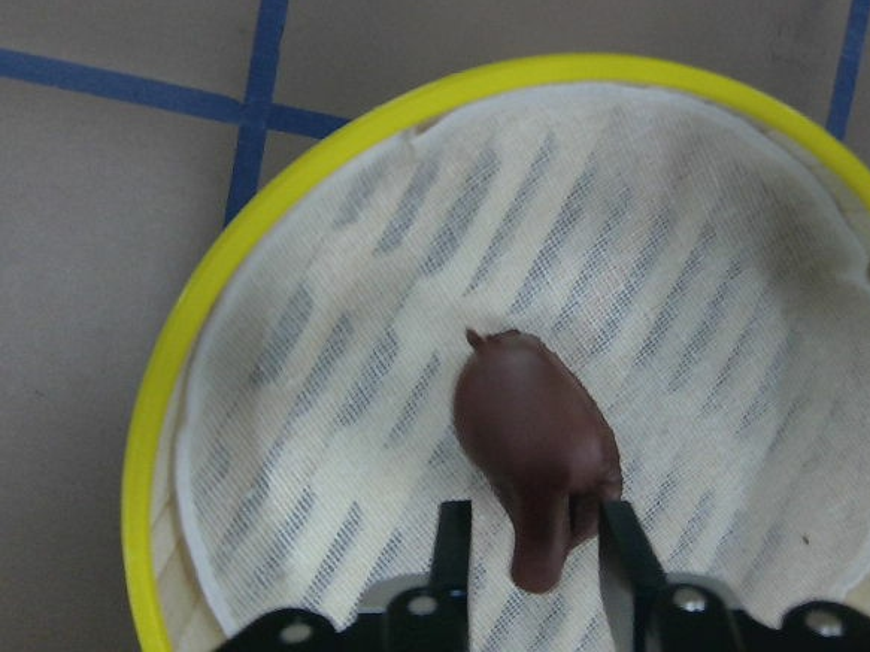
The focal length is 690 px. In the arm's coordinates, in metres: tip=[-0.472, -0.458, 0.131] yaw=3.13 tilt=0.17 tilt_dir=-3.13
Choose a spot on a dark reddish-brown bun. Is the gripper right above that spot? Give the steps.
Dark reddish-brown bun: pixel (531, 437)
Spot straight below the gripper: (522, 522)
Offset right in the picture ≈ 0.003 m
Offset up in the picture ≈ 0.022 m
Picture right, in the arm's axes = (cos(yaw), sin(yaw)) = (cos(3.13), sin(3.13)) = (-1.000, 0.012)
Picture up, in the arm's axes = (-sin(yaw), cos(yaw)) = (-0.012, -1.000)
Move = offset right × picture right + offset up × picture up = 0.003 × (-1.000, 0.012) + 0.022 × (-0.012, -1.000) = (-0.003, -0.022) m
Goal = tip + move = (-0.472, -0.458) + (-0.003, -0.022) = (-0.475, -0.480) m
Length of the move = √((-0.003)² + (-0.022)²) = 0.022 m
Lined up (within 0.02 m)? 0.022 ≥ 0.02, so no
